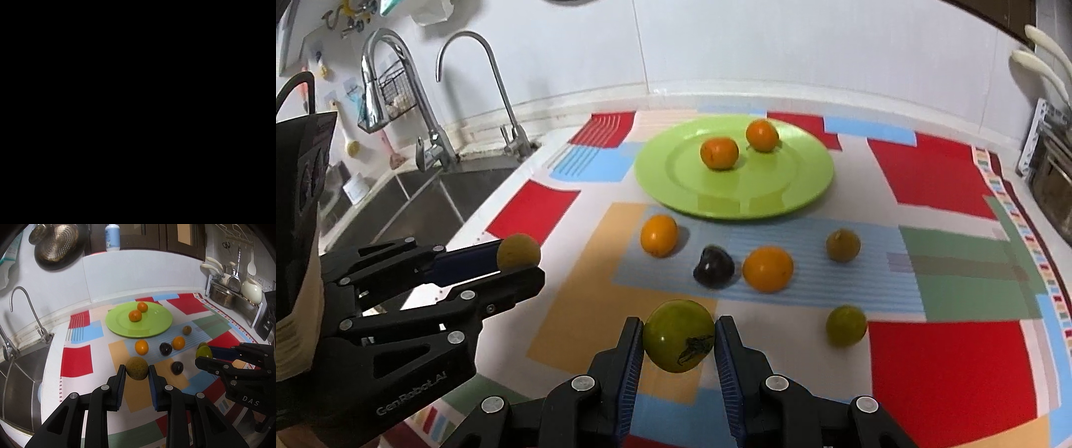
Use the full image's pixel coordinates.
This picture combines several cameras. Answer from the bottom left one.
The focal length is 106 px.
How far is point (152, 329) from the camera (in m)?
0.298
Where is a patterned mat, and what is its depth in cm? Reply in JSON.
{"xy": [77, 360], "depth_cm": 23.1}
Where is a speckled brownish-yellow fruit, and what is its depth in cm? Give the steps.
Position in the image: (137, 368)
Opposite edges: (136, 356), (136, 380)
Span in pixels = 380 − 356 = 24 px
Physical span ≈ 2.6 cm
Distance from the camera = focal length × physical span / span in pixels = 106 × 2.6 / 24 = 11.5 cm
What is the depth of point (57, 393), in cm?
16.3
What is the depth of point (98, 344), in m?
0.275
